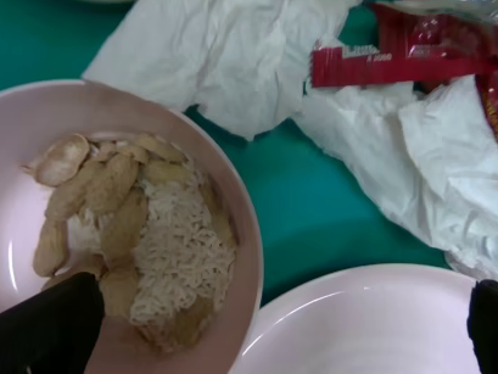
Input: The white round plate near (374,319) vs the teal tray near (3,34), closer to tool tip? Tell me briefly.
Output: The white round plate is the closer one.
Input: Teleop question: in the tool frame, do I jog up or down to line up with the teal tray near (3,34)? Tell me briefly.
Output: Move the gripper up.
